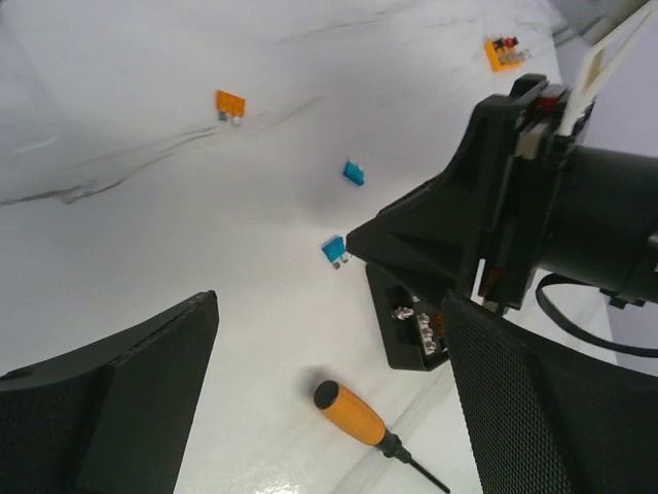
Please report the left/right offset of the screwdriver at (336, 401) from the gripper. Use mm. Tell me briefly.
Looks like 11 mm to the right.
Please report the left/right offset of the blue fuse at (334, 251) from the gripper. Use mm. Tell me briefly.
Looks like 10 mm to the right.
Still short of the blue fuse at (334, 251) after the jaws advance 47 mm straight ahead? Answer yes or no.
yes
